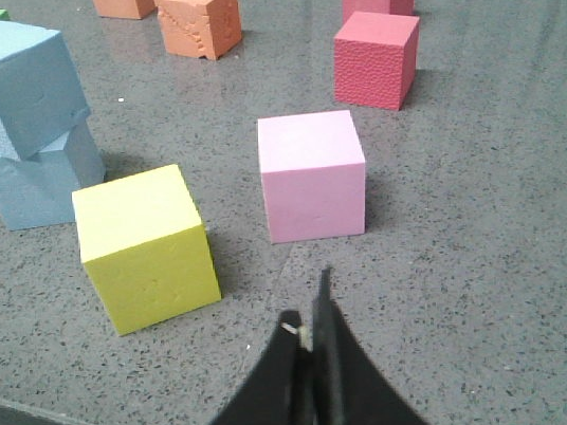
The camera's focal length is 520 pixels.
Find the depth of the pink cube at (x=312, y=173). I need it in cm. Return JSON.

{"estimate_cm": 30.5}

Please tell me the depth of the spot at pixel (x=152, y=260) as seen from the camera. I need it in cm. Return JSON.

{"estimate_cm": 27.3}

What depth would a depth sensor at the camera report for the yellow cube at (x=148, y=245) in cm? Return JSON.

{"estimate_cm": 26.6}

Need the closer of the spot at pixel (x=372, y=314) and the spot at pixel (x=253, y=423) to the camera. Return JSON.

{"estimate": "spot at pixel (x=253, y=423)"}

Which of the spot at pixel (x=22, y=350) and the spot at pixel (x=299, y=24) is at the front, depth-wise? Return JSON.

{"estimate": "spot at pixel (x=22, y=350)"}

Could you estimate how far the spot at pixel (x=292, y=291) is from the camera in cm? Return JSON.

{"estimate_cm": 31.1}

